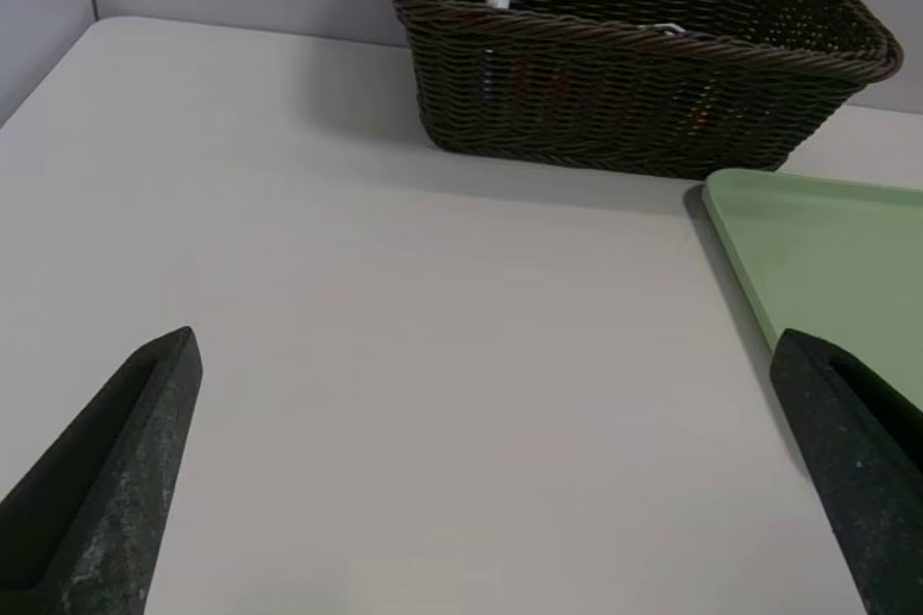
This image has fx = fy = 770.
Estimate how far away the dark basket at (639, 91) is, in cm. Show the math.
Real size ≈ 27.0 cm
Edges: (413, 64), (902, 64)
Size in the image = 902 − 413 = 489 px
Distance from the camera = focal length × real size / size in the image = 770 × 27.0 / 489 = 42.5 cm
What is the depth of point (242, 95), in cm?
51.5
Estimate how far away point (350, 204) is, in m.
0.43
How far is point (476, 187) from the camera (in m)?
0.46
